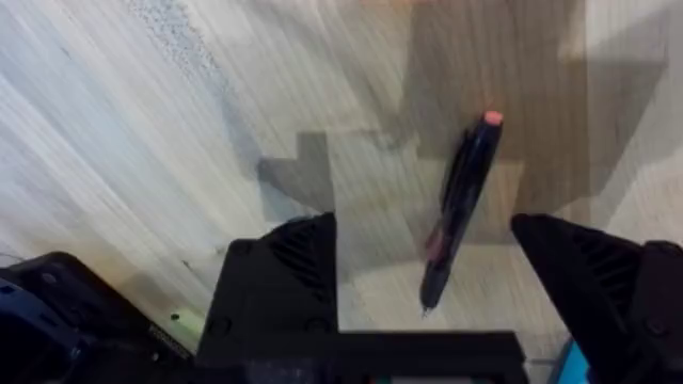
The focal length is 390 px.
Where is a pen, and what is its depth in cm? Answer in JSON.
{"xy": [473, 159], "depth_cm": 17.4}
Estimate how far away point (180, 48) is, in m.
0.158
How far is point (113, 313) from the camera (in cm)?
25.8
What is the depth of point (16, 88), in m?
0.172
